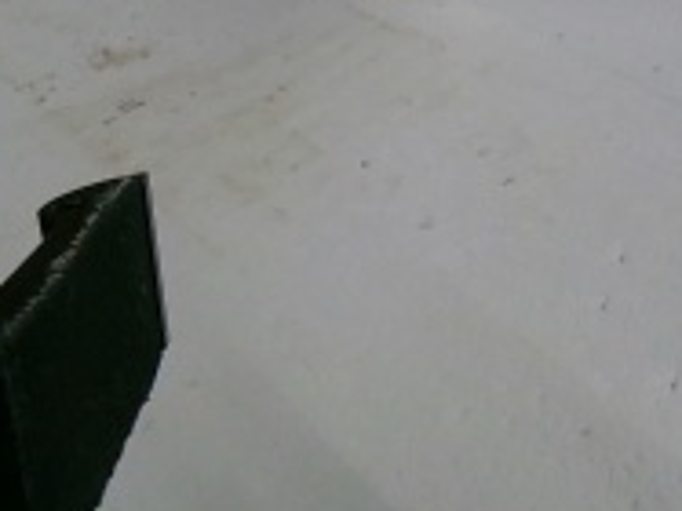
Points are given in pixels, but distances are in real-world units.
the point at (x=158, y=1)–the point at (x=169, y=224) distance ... 5.0 inches
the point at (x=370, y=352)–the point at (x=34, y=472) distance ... 5.0 inches
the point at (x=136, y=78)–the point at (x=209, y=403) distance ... 5.4 inches
